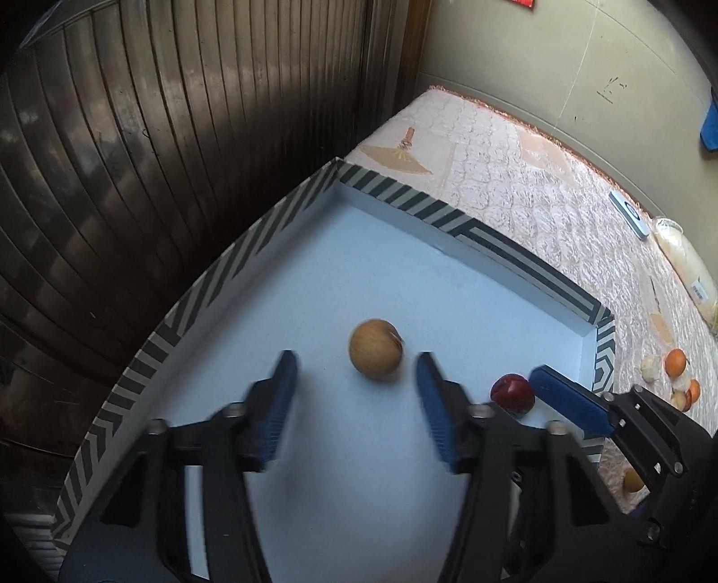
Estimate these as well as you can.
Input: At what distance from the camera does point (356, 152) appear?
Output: About 0.246 m
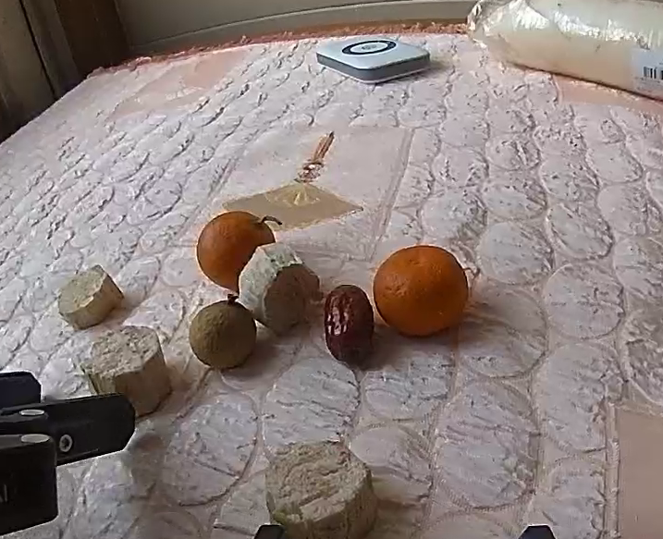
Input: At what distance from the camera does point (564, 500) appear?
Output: About 0.135 m
